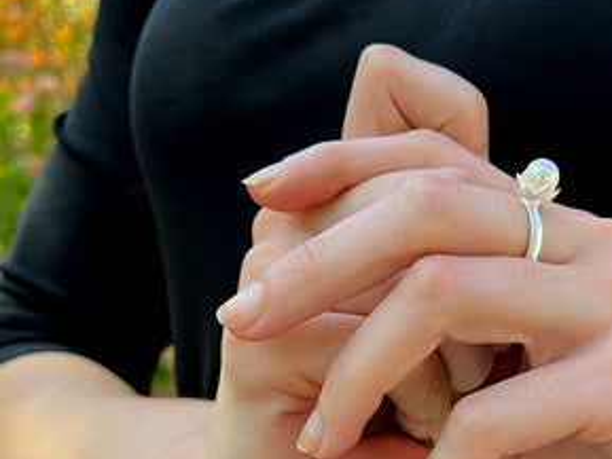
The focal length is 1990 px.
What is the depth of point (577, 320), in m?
0.503
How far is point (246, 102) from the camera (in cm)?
63.7
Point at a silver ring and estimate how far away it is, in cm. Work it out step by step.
Pixel: (536, 197)
Endpoints: (532, 259), (541, 159)
Size in pixels = sqrt((541 - 532)**2 + (259 - 159)**2) = 100 px
Physical size ~ 2.6 cm
Depth = focal length * physical size / size in pixels = 1990 * 2.6 / 100 = 51.7 cm
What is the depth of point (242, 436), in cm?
56.4
